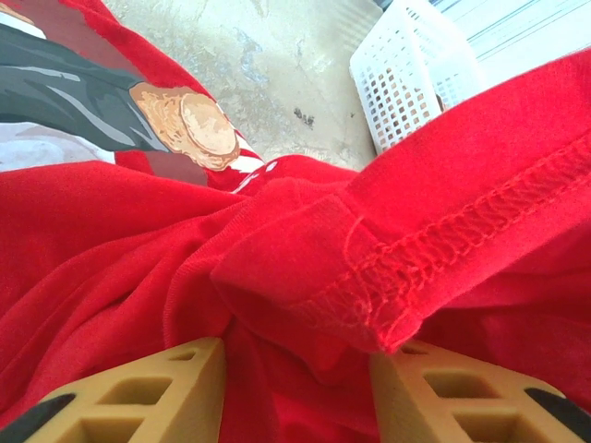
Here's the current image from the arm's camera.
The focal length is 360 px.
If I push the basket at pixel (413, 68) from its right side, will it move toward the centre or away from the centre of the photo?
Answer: Toward the centre
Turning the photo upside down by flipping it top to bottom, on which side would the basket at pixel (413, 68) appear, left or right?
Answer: Right
